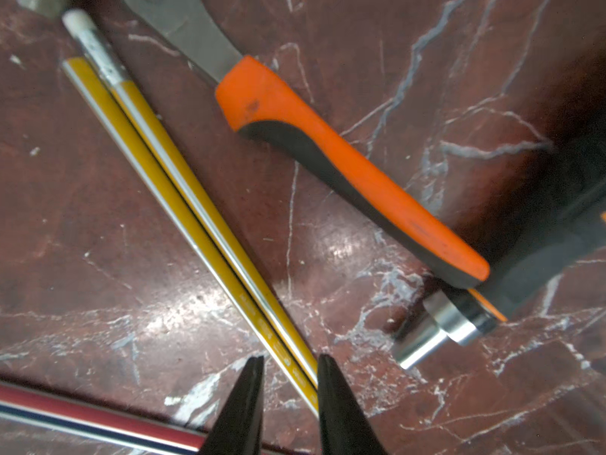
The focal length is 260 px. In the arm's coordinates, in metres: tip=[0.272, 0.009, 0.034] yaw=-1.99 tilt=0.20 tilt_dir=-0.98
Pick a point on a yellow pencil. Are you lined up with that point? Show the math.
Yellow pencil: at (82, 76)
Where the gripper would land: (286, 327)
Offset right in the image ≈ -0.064 m
Offset up in the image ≈ 0.094 m
Image right, in the arm's axes = (cos(yaw), sin(yaw)) = (cos(-1.99), sin(-1.99)) = (-0.407, -0.913)
Image up, in the arm's axes = (-sin(yaw), cos(yaw)) = (0.913, -0.407)
Move = offset right · image right + offset up · image up = -0.064 · (-0.407, -0.913) + 0.094 · (0.913, -0.407) = (0.112, 0.020) m
Goal = tip + move = (0.272, 0.009) + (0.112, 0.020) = (0.384, 0.029) m
Distance to move = √(0.112² + 0.020²) = 0.114 m
Lined up (within 0.02 m)? 0.114 ≥ 0.02, so no
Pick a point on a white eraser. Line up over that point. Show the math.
White eraser: at (77, 21)
Where the gripper would land: (286, 327)
Offset right in the image ≈ -0.062 m
Offset up in the image ≈ 0.107 m
Image right, in the arm's axes = (cos(yaw), sin(yaw)) = (cos(-1.99), sin(-1.99)) = (-0.407, -0.913)
Image up, in the arm's axes = (-sin(yaw), cos(yaw)) = (0.913, -0.407)
Move = offset right · image right + offset up · image up = -0.062 · (-0.407, -0.913) + 0.107 · (0.913, -0.407) = (0.123, 0.013) m
Goal = tip + move = (0.272, 0.009) + (0.123, 0.013) = (0.395, 0.022) m
Distance to move = √(0.123² + 0.013²) = 0.124 m
Lined up already (within 0.02 m)? 0.124 ≥ 0.02, so no
